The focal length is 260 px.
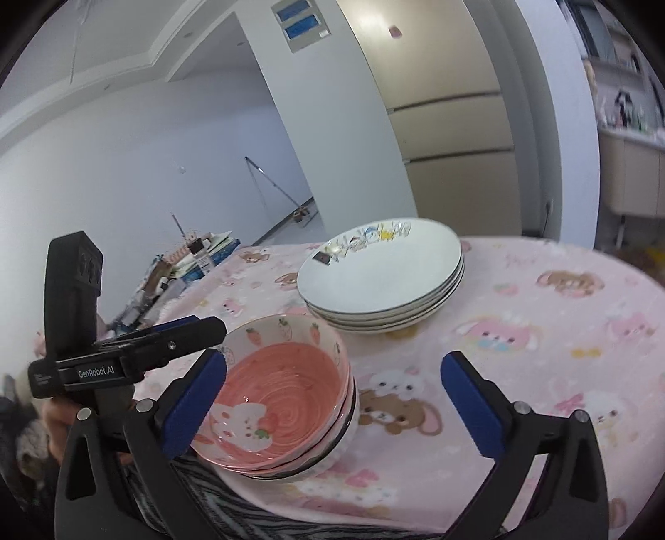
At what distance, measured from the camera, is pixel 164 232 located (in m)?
2.077

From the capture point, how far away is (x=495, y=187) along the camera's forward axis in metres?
0.891

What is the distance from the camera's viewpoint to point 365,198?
1.811m

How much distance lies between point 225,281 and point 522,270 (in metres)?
0.549

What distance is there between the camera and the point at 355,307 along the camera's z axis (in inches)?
11.90

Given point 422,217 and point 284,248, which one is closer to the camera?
point 284,248

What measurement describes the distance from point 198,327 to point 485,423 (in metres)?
0.153

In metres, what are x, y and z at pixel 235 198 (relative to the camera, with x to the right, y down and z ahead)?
(-1.113, -0.922, 2.732)

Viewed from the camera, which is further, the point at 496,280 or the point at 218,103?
the point at 218,103

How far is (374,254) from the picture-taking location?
1.196 feet

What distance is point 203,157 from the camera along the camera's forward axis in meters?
2.318

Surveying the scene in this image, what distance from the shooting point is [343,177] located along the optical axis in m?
1.785

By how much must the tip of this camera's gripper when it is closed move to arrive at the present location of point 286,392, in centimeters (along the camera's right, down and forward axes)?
(-3.7, 5.6, 5.9)

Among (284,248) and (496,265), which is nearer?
(496,265)

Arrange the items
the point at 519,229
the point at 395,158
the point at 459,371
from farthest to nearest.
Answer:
the point at 395,158 > the point at 519,229 > the point at 459,371

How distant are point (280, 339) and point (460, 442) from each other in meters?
0.163

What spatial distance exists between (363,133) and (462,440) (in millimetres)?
1735

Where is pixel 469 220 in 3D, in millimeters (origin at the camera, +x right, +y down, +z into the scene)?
(646, -267, 1049)

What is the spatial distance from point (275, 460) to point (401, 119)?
116.4 centimetres

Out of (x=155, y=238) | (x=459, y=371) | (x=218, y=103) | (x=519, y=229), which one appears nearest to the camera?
(x=459, y=371)

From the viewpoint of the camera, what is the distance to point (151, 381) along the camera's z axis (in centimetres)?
31.0

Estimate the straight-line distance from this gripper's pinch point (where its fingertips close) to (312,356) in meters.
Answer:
0.067

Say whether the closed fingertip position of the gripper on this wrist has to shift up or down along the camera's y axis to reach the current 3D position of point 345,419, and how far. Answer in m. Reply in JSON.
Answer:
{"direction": "down", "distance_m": 0.044}

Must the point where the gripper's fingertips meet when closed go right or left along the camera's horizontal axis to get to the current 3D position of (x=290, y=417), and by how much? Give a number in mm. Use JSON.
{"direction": "left", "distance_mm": 32}

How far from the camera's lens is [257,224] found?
3.021 m

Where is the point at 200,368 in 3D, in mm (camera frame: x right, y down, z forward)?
(-51, 36, 86)

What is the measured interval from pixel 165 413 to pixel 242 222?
3.033 metres
